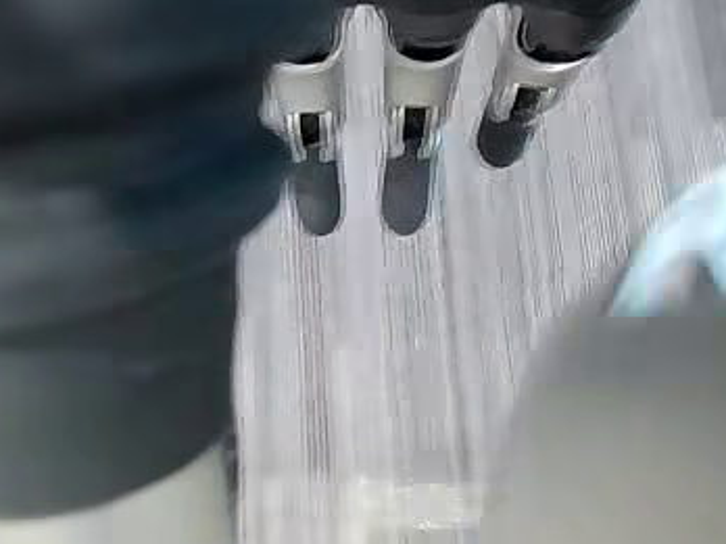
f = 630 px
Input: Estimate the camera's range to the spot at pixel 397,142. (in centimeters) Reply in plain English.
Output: As far as I can tell, the spot at pixel 397,142 is 15.1 cm from the camera.
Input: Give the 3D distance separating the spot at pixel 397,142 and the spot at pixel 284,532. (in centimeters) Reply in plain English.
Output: A string stretched from the spot at pixel 397,142 to the spot at pixel 284,532 would measure 44.0 cm.
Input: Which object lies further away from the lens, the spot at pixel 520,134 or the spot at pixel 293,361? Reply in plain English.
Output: Of the pair the spot at pixel 520,134 and the spot at pixel 293,361, the one farther out is the spot at pixel 293,361.
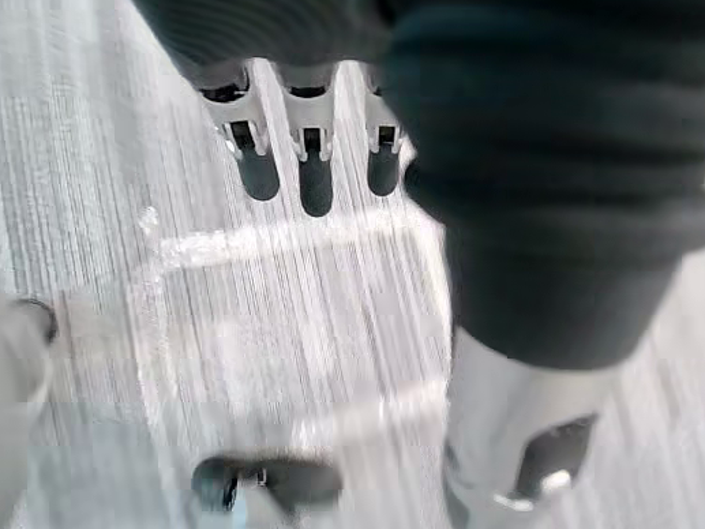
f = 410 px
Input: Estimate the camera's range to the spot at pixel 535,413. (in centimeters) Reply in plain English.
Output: As far as I can tell, the spot at pixel 535,413 is 8.3 cm from the camera.
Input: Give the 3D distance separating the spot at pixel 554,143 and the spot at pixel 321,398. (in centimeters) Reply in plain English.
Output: A string stretched from the spot at pixel 554,143 to the spot at pixel 321,398 would measure 52.9 cm.
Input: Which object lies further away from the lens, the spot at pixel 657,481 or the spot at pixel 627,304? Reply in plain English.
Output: Of the pair the spot at pixel 657,481 and the spot at pixel 627,304, the one farther out is the spot at pixel 657,481.
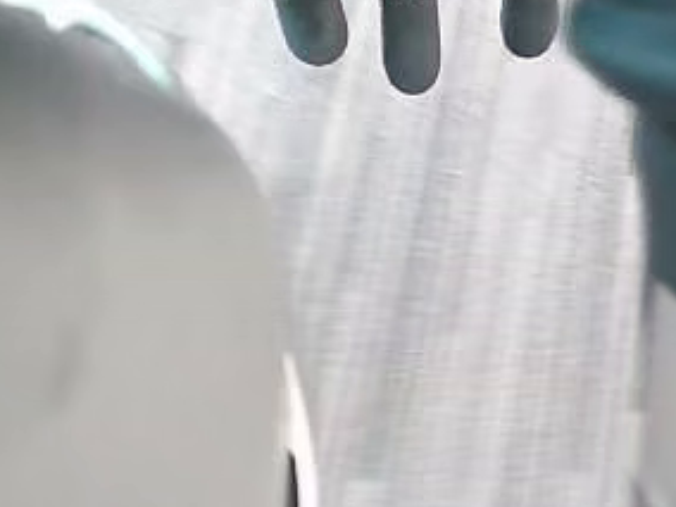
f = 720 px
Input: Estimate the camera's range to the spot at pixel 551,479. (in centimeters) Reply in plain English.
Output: As far as I can tell, the spot at pixel 551,479 is 47.1 cm from the camera.
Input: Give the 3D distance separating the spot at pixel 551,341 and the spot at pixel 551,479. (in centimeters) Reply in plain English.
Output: A string stretched from the spot at pixel 551,341 to the spot at pixel 551,479 would measure 8.8 cm.
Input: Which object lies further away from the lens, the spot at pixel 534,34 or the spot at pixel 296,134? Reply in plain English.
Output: Of the pair the spot at pixel 534,34 and the spot at pixel 296,134, the one farther out is the spot at pixel 296,134.
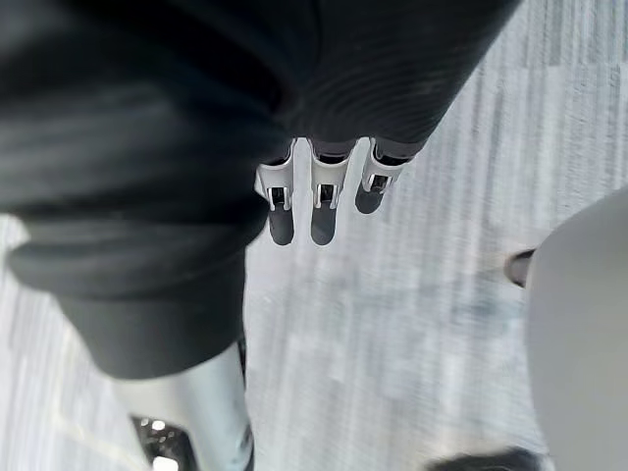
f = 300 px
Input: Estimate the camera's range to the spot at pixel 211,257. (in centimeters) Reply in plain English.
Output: As far as I can tell, the spot at pixel 211,257 is 6.0 cm from the camera.
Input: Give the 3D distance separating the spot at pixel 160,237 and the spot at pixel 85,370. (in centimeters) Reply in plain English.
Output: A string stretched from the spot at pixel 160,237 to the spot at pixel 85,370 would measure 86.2 cm.
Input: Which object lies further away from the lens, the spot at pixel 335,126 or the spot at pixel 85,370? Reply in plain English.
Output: Of the pair the spot at pixel 335,126 and the spot at pixel 85,370, the one farther out is the spot at pixel 85,370.
